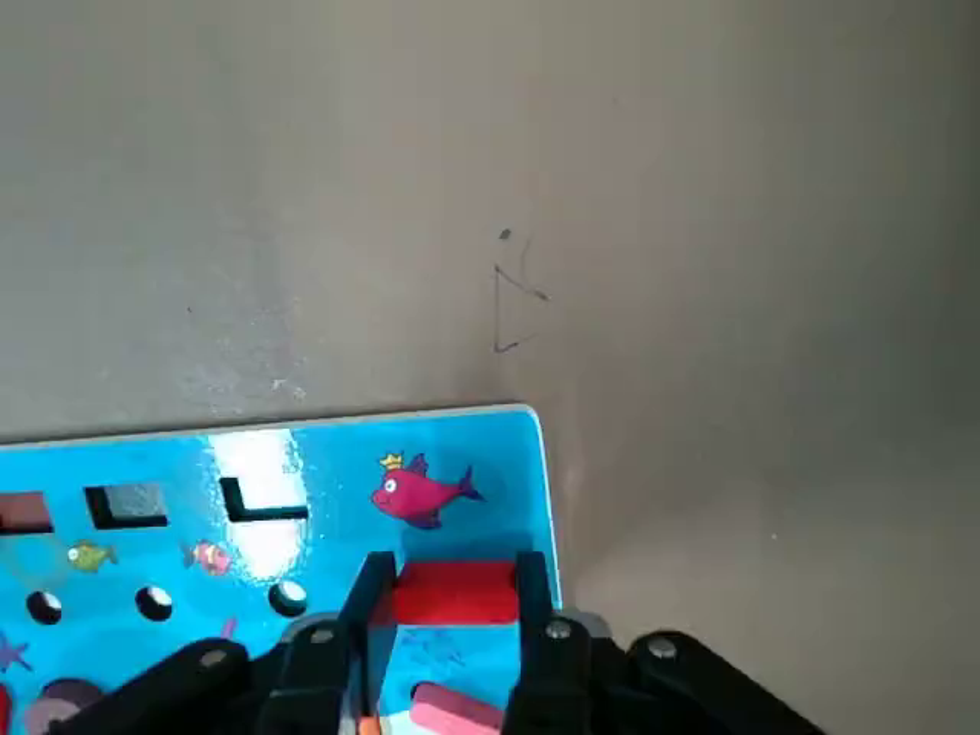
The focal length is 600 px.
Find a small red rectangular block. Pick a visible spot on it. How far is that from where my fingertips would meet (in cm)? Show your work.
Where the fingertips would meet: at (459, 578), depth ~ 15.6 cm
Small red rectangular block: at (437, 593), depth ~ 15.1 cm
Forward = object depth - fingertip depth = 15.1 - 15.6 = -0.5 cm
Right of the fingertips ~ -0.5 cm
Down from the fingertips ~ 0.2 cm
Distance = sqrt(forward**2 + right**2 + down**2) = sqrt((-0.5)**2 + (-0.5)**2 + 0.2**2) = 0.7 cm
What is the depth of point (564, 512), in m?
0.163
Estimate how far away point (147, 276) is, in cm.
16.3
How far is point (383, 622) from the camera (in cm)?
13.0
